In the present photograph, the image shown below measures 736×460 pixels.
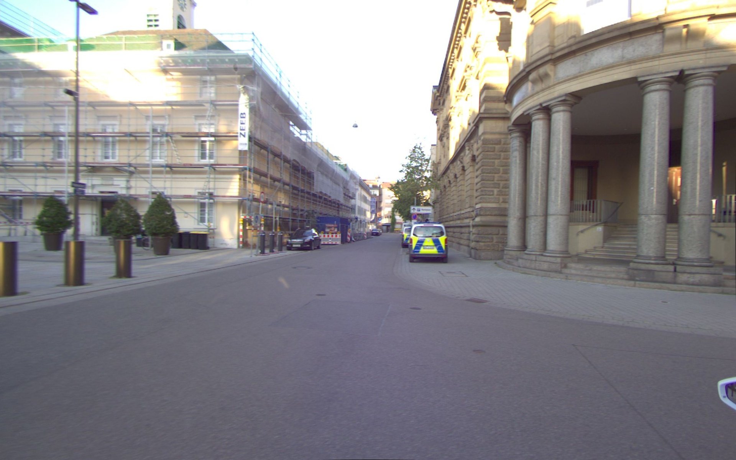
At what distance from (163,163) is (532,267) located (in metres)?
23.4

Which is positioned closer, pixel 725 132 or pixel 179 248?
pixel 725 132

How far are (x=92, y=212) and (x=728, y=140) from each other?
36.7 metres

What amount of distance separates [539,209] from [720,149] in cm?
989

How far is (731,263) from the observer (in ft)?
41.7

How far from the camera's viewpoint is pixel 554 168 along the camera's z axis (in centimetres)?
1309

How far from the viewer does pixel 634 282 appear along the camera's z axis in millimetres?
10849

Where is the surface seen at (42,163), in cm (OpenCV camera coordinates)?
(-2249, -455, 2586)

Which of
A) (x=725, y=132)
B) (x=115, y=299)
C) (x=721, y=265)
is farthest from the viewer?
(x=725, y=132)

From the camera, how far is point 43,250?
62.4 feet

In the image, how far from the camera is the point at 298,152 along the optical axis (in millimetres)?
42008

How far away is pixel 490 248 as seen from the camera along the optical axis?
782 inches

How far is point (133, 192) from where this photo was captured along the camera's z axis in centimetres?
2525

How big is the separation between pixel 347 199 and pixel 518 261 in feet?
207

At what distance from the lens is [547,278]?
11.9 meters

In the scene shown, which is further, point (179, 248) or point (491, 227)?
point (179, 248)

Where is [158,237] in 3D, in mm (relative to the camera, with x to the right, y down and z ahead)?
(-10795, 227, 19183)

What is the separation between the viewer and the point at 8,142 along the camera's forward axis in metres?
27.2

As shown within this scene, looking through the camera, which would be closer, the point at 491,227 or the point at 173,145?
the point at 491,227

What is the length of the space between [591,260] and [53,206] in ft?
82.8

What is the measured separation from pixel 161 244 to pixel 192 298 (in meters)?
13.8

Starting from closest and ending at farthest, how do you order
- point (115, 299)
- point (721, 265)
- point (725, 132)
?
point (115, 299)
point (721, 265)
point (725, 132)

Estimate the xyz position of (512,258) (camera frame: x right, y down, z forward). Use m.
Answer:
(5.65, 1.01, 15.05)
